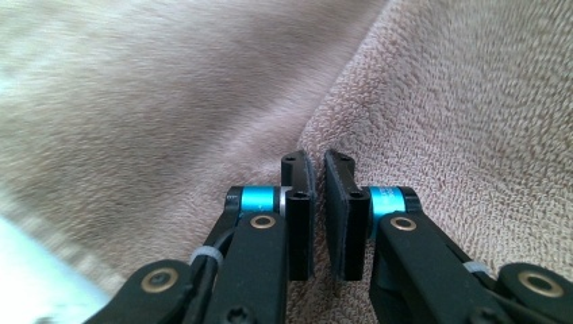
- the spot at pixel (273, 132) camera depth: 4.7 in
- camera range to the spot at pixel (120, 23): 5.9 in
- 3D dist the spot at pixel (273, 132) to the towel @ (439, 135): 2.7 in
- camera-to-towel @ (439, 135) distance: 4.7 in
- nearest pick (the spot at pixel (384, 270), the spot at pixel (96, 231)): the spot at pixel (384, 270)
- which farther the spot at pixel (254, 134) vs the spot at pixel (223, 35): the spot at pixel (223, 35)
